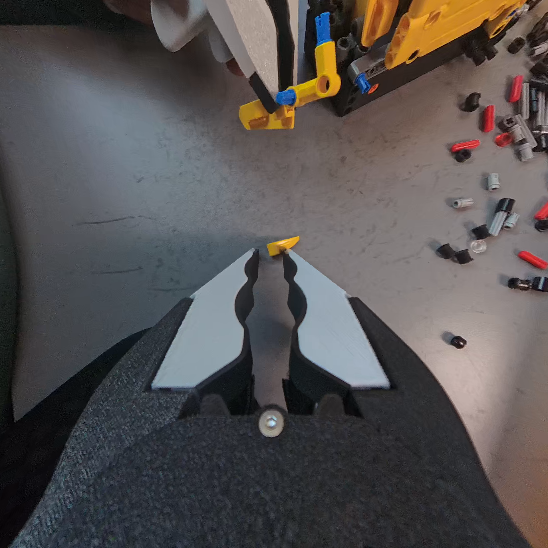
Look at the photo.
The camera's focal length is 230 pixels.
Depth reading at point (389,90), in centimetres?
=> Its depth is about 15.4 cm.
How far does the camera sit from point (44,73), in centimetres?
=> Point (44,73) sits about 17.2 cm away.
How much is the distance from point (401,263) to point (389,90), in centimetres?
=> My estimate is 11.6 cm.
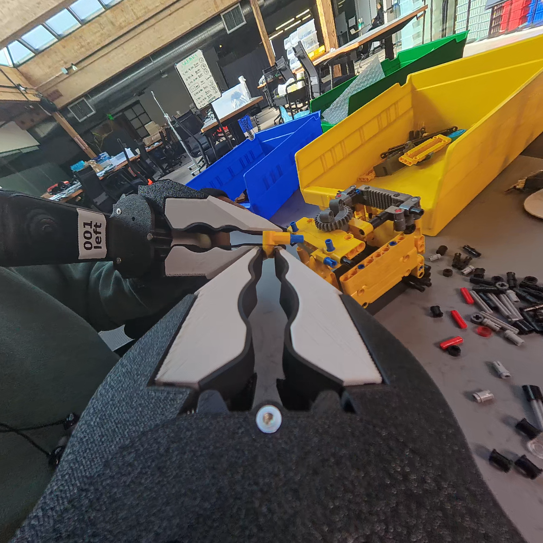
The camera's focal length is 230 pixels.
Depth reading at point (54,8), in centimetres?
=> Its depth is about 314.5 cm.
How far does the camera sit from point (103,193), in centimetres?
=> Point (103,193) sits about 302.5 cm away.
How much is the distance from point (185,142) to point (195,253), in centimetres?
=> My estimate is 438.6 cm.
